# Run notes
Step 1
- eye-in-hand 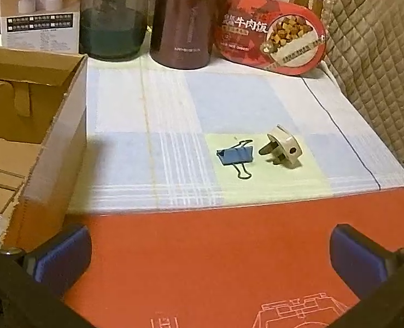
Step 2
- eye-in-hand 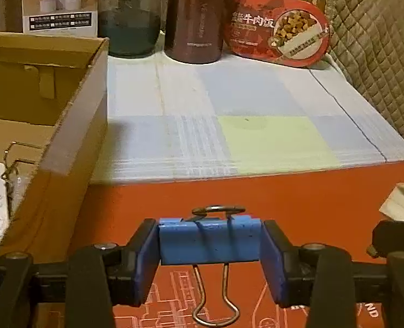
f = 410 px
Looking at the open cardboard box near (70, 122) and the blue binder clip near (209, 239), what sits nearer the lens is the blue binder clip.
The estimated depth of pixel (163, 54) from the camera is 29.5 inches.
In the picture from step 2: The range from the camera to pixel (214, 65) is 28.8 inches.
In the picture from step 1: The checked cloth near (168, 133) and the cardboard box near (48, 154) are 10.1 inches apart.
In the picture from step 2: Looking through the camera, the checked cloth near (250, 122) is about 23.1 inches away.
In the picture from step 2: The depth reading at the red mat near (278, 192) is 18.4 inches.
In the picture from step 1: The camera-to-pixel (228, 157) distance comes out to 20.2 inches.
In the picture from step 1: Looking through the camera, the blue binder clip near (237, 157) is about 20.3 inches away.
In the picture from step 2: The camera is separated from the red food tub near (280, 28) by 29.0 inches.
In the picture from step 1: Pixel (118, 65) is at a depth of 26.3 inches.
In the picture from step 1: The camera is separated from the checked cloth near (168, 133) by 21.6 inches.
